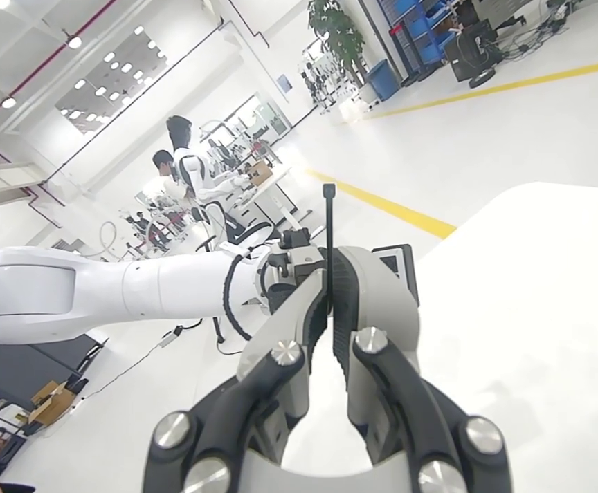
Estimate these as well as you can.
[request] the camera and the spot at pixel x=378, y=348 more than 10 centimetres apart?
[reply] no
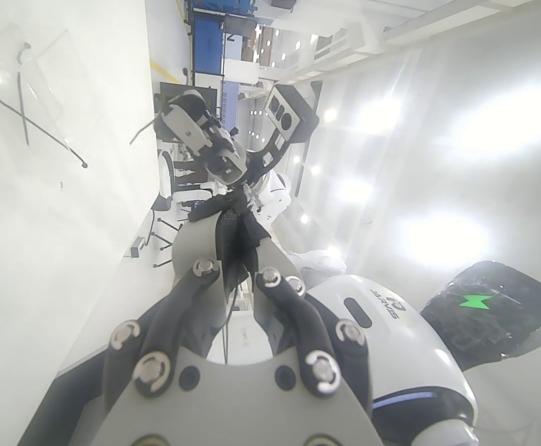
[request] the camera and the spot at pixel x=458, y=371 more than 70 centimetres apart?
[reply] no
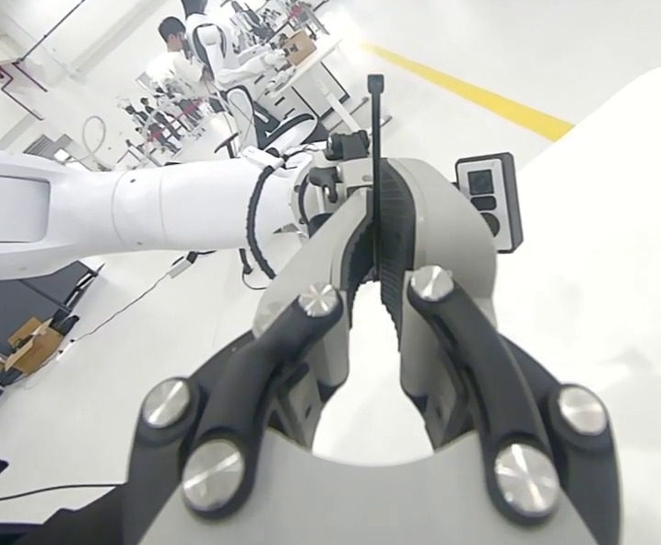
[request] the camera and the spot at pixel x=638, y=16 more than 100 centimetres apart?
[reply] yes
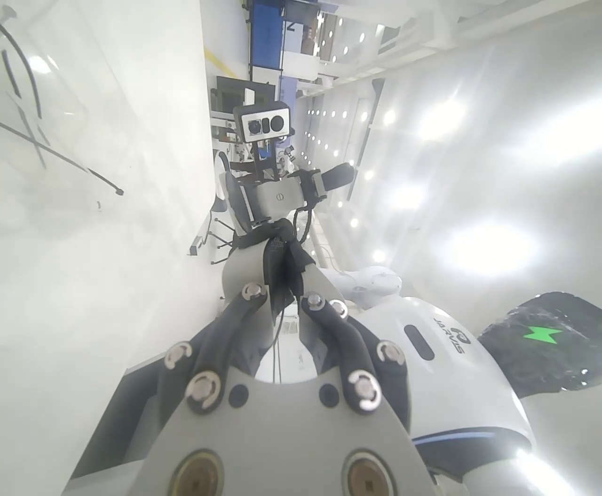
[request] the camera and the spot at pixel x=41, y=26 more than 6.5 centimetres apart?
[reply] yes
